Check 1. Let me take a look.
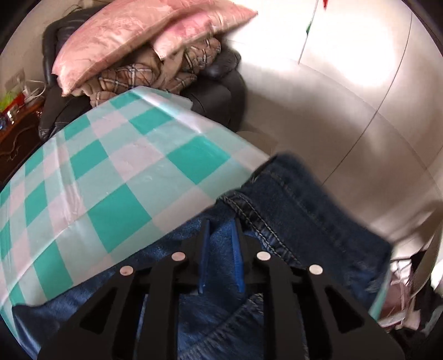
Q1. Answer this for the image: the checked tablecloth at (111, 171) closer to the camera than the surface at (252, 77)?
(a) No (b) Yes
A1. (b)

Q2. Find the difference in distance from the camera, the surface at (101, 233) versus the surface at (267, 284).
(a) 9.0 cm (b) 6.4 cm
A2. (b)

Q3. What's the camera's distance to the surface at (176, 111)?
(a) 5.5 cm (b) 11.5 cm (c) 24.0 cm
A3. (c)

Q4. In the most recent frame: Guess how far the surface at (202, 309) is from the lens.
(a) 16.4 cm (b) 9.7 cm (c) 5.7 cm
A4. (b)

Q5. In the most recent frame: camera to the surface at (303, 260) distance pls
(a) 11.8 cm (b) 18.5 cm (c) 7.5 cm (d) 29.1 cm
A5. (a)

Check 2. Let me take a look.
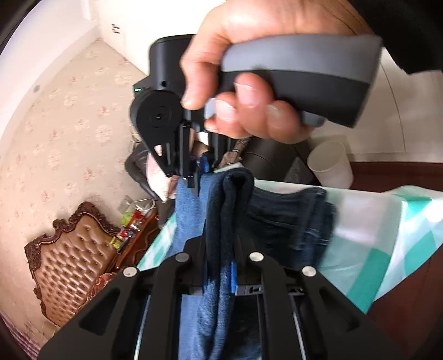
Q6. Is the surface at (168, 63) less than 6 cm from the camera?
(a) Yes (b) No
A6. (b)

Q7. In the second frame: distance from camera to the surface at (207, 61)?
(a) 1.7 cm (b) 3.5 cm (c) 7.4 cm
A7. (c)

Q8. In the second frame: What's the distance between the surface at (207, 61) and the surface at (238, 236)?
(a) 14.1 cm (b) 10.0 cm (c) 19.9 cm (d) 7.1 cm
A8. (b)

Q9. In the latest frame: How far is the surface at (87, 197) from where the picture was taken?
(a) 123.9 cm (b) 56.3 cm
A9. (a)

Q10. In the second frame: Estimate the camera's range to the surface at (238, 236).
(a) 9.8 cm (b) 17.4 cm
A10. (a)

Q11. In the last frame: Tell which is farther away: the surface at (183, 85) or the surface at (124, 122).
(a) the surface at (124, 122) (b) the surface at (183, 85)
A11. (a)

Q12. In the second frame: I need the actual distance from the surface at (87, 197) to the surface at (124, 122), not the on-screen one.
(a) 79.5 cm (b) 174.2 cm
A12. (a)

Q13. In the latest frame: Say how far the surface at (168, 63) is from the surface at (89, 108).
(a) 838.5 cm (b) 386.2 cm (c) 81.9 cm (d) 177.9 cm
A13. (d)

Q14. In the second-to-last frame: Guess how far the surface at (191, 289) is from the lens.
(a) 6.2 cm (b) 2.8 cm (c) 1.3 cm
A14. (a)

